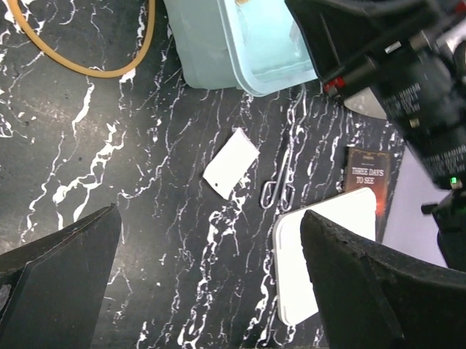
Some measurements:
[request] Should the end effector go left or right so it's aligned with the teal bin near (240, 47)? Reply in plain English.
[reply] To bring the tool in line with the teal bin near (240, 47), nudge it right.
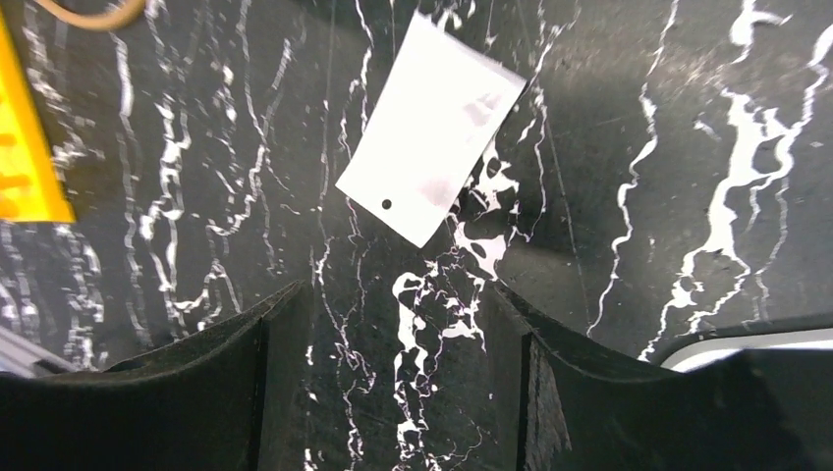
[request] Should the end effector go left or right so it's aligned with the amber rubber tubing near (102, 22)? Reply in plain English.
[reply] To bring the tool in line with the amber rubber tubing near (102, 22), nudge it left.
